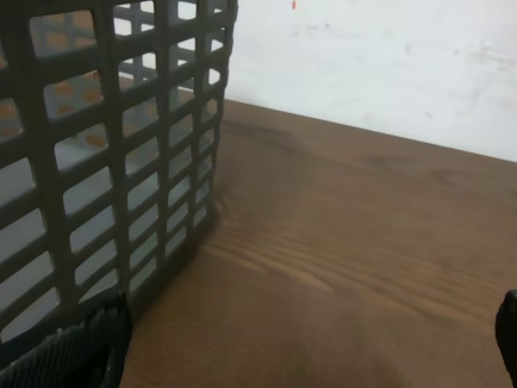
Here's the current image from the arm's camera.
In this picture, the grey basket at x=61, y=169 is left of the gripper or right?
Answer: left
What's the remaining forward stroke to the grey basket? Measure in millimetres.
Answer: 70 millimeters in the pointing direction.
For the grey basket, give the up-or-down offset from the gripper's boresight in the wrist image. Measure in millimetres.
Answer: Nudge it 5 millimeters up.
